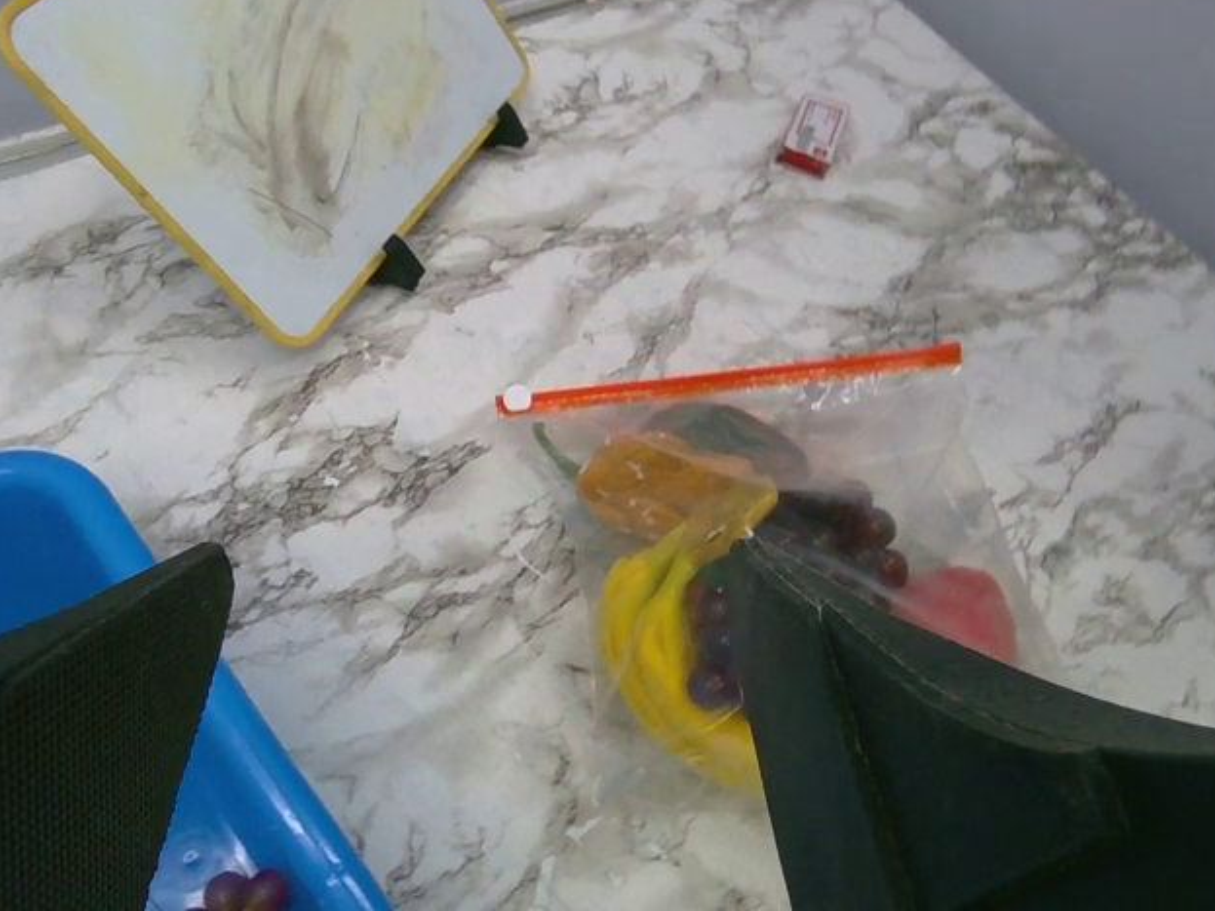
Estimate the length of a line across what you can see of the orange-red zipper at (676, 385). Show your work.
Actual span ~ 30.5 cm
Endpoints: (496, 404), (961, 356)
Apparent span = sqrt((961 - 496)**2 + (404 - 356)**2) = 467 px
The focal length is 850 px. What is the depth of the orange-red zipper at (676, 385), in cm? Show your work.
Depth = focal length * actual span / apparent span = 850 * 30.5 / 467 = 55.5 cm
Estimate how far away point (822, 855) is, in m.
0.105
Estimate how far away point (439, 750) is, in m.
0.409
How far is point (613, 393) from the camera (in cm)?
50.5
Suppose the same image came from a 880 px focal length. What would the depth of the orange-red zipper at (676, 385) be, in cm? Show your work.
Depth = focal length * actual span / apparent span = 880 * 30.5 / 467 = 57.5 cm
